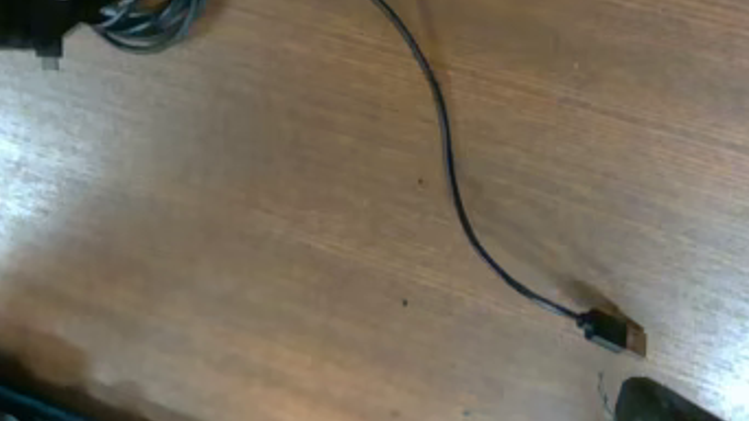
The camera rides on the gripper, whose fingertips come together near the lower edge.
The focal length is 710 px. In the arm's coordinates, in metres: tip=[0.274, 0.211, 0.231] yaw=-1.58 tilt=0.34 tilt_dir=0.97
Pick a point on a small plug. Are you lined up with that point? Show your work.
Small plug: pixel (609, 327)
Spot straight below the gripper: (461, 104)
Gap right in the picture ≈ 0.071 m
Gap up in the picture ≈ -0.097 m
Picture right, in the arm's axes = (cos(yaw), sin(yaw)) = (cos(-1.58), sin(-1.58)) = (-0.009, -1.000)
Picture up, in the arm's axes = (-sin(yaw), cos(yaw)) = (1.000, -0.009)
Move = gap right × picture right + gap up × picture up = 0.071 × (-0.009, -1.000) + (-0.097) × (1.000, -0.009) = (-0.098, -0.070) m
Goal = tip + move = (0.274, 0.211) + (-0.098, -0.070) = (0.176, 0.141) m
Distance to move = √((-0.098)² + (-0.070)²) = 0.120 m
Lined up (within 0.02 m)? 0.120 ≥ 0.02, so no
